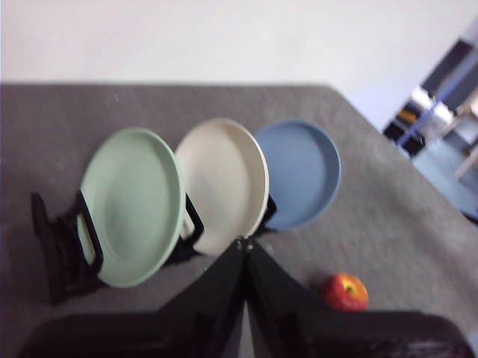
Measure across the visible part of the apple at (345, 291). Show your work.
Actual size ≈ 6.9 cm
Opposite edges: (320, 291), (367, 291)
Apparent size = 367 - 320 = 47 px
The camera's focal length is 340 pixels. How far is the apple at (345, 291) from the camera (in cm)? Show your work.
Depth = focal length × actual size / apparent size = 340 × 6.9 / 47 = 49.9 cm
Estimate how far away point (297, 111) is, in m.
0.943
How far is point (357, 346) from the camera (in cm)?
5.2
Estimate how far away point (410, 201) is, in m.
0.840
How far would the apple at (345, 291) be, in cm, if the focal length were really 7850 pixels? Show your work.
Depth = focal length × actual size / apparent size = 7850 × 6.9 / 47 = 1152.4 cm
